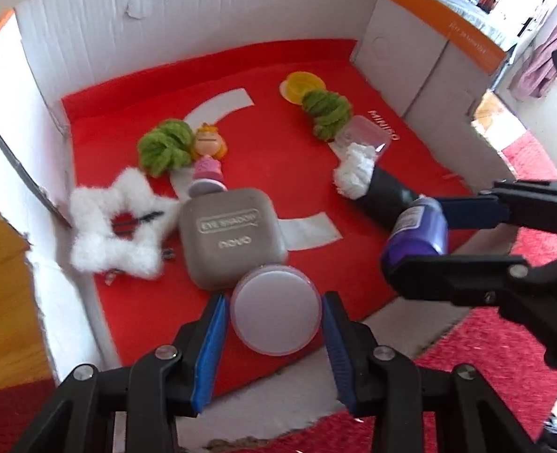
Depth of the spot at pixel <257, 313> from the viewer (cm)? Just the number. 11.0
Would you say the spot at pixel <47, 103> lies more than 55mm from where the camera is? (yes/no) yes
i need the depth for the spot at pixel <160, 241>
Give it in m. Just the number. 0.130
